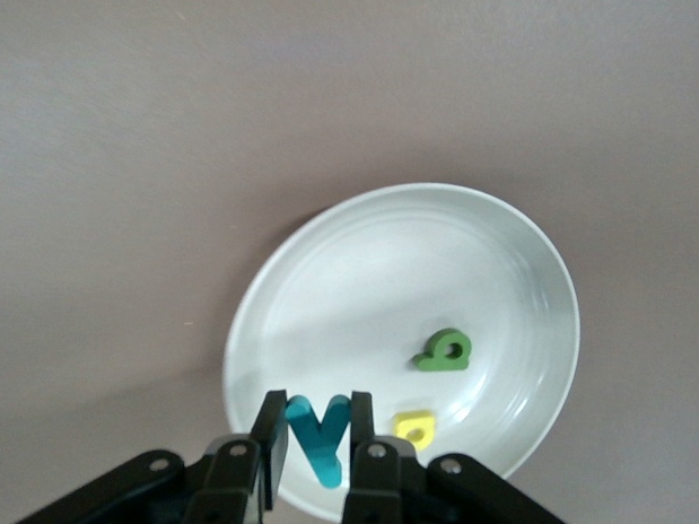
Q1. Distance of the surface at (x=323, y=105) from the lens? In millimetres, please.
A1. Close to 219 millimetres.

Q2. Distance of the surface at (x=424, y=281) from the lens? In millimetres, please.
A2. Close to 246 millimetres.

Q3. Distance of the surface at (x=311, y=445) from the lens? In millimetres, please.
A3. Close to 155 millimetres.

